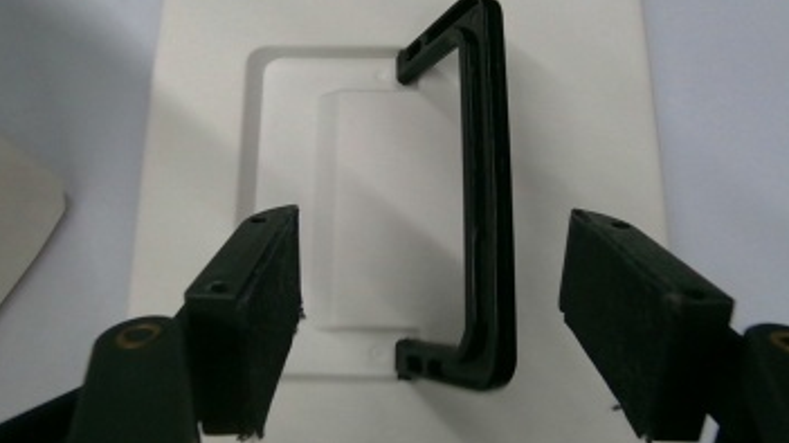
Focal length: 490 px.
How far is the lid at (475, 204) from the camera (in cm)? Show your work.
Actual span ≈ 17.5 cm
Edges: (142, 204), (661, 204)
Span in pixels = 661 - 142 = 519 px
Distance = focal length * actual span / span in pixels = 490 * 17.5 / 519 = 16.5 cm
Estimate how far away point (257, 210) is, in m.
0.17
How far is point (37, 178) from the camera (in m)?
0.16
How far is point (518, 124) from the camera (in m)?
0.17
